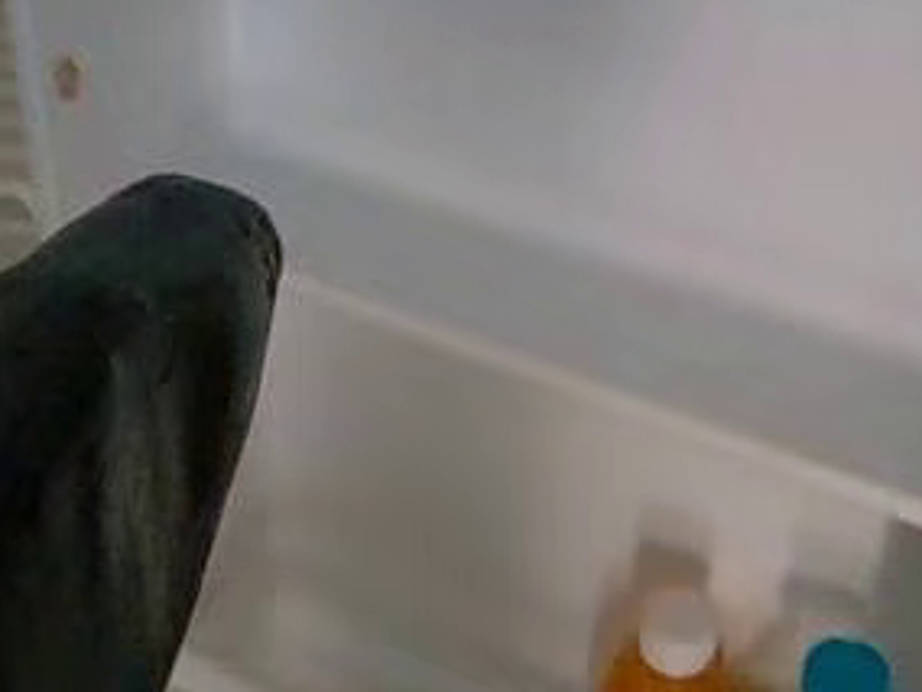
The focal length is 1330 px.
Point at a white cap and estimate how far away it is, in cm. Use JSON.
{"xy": [676, 628], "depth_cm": 50.0}
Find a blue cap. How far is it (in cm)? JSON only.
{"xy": [842, 670], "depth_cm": 46.4}
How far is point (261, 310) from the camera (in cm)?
9.8
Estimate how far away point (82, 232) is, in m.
0.09
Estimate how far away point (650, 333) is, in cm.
40.9
